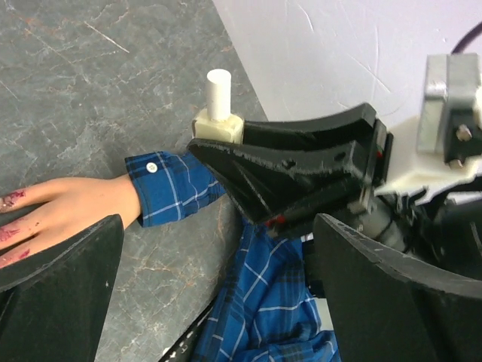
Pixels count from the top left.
How far does the TCP still need to travel forward to reach the level of the plaid sleeve located at column 178, row 188 in centimeters? Tell me briefly.

Approximately 16.0 cm.

Which side would I find the plaid sleeve located at column 178, row 188 on relative to my fingers, left or right? Tell me briefly.

Left.

